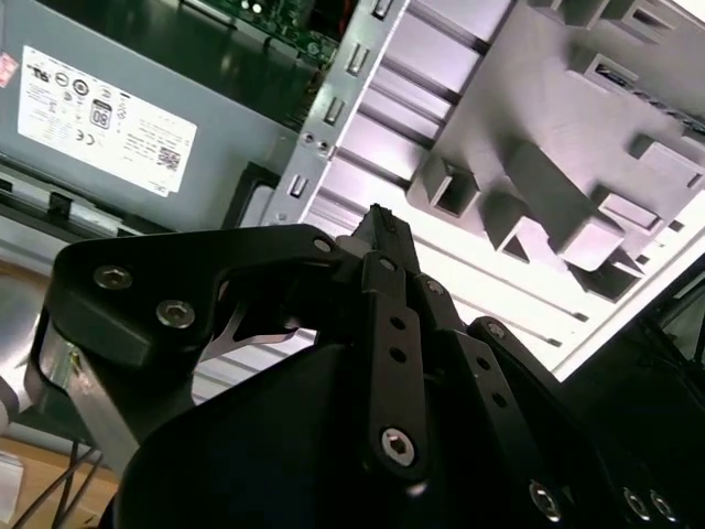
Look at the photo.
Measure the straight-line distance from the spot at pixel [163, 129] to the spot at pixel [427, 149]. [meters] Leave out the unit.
0.220
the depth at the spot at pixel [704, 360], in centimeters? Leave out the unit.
112.9
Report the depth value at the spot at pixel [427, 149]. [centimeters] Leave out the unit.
35.9
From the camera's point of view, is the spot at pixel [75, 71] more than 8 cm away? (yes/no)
yes
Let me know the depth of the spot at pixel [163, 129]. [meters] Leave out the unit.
0.201
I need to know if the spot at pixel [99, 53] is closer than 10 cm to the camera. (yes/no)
no
